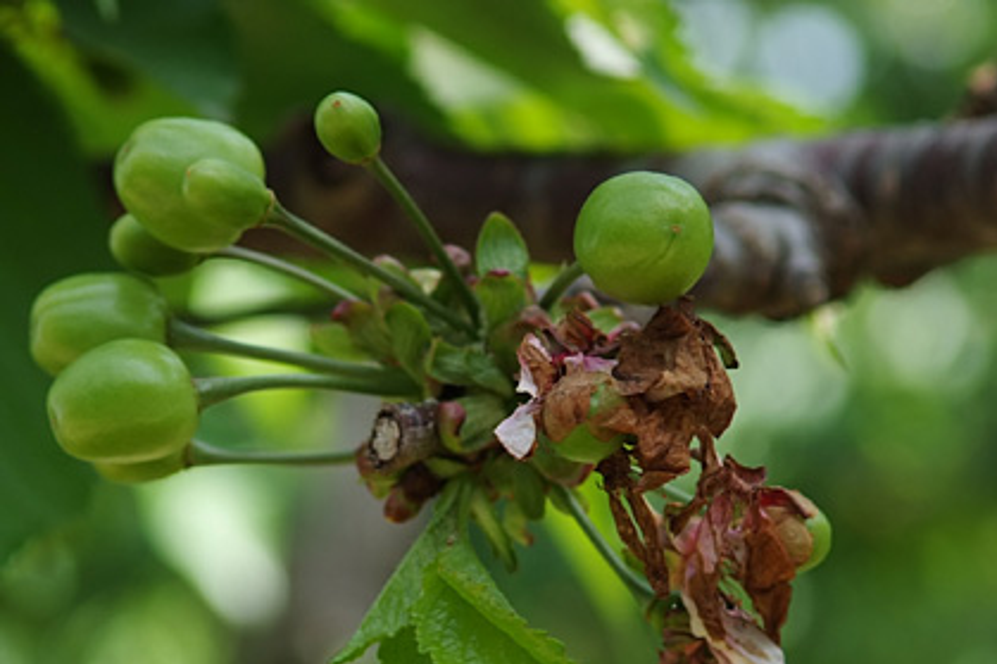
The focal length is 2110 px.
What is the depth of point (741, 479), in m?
0.134
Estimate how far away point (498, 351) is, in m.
0.142
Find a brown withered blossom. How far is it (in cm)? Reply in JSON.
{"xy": [698, 534], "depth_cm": 13.1}
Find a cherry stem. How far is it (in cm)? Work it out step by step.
Pixel: (279, 355)
Edges: (167, 332), (415, 386)
Size in pixels = √((415 − 167)² + (386 − 332)²) = 254 px
Real size ≈ 1.8 cm
Distance from the camera = focal length × real size ÷ size in pixels = 2110 × 1.8 ÷ 254 = 15.0 cm
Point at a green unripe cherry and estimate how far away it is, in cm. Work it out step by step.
Pixel: (186, 182)
Edges: (117, 155), (270, 208)
Size in pixels = √((270 − 117)² + (208 − 155)²) = 162 px
Real size ≈ 1.1 cm
Distance from the camera = focal length × real size ÷ size in pixels = 2110 × 1.1 ÷ 162 = 14.3 cm
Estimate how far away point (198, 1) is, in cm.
18.9
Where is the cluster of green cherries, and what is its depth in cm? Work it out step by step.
Pixel: (231, 198)
Edges: (32, 341), (703, 203)
Size in pixels = √((703 − 32)² + (341 − 203)²) = 685 px
Real size ≈ 4.5 cm
Distance from the camera = focal length × real size ÷ size in pixels = 2110 × 4.5 ÷ 685 = 13.9 cm
